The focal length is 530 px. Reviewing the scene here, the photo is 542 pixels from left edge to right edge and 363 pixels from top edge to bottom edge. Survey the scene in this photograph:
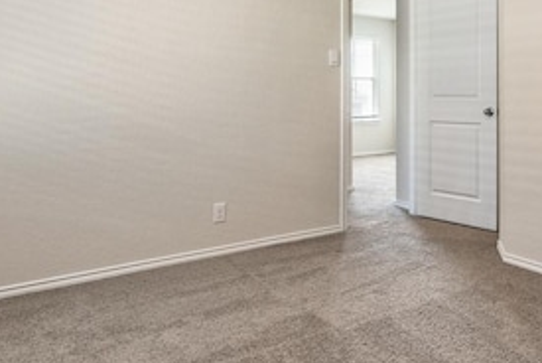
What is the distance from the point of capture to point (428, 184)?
14.3 feet

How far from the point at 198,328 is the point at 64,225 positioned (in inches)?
43.0

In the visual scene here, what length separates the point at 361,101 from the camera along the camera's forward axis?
8.81 m

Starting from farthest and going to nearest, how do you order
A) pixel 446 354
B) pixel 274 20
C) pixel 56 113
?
1. pixel 274 20
2. pixel 56 113
3. pixel 446 354

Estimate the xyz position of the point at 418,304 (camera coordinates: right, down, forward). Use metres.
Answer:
(0.77, 0.62, 2.73)

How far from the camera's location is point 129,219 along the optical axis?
3386mm

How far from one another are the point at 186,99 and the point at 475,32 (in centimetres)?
220

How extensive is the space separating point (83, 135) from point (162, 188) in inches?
22.3

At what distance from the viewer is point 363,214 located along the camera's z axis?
15.4ft

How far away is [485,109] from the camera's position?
12.4ft

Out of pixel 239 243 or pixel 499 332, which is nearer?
pixel 499 332

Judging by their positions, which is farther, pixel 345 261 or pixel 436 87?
pixel 436 87

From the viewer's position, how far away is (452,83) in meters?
3.99

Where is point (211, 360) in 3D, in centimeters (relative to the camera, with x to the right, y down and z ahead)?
(-21, 70, 233)

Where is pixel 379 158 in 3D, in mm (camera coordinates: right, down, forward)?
(1825, -389, 8563)

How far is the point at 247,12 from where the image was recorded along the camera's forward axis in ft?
11.6

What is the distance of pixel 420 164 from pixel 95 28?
271 cm

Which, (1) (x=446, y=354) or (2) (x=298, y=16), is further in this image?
(2) (x=298, y=16)

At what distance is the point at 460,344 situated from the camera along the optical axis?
2.28 m

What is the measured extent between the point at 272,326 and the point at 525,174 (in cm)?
174

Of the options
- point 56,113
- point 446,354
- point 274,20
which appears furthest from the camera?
point 274,20

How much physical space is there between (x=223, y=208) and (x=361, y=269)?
101 centimetres

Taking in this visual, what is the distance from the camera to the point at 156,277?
3354 mm
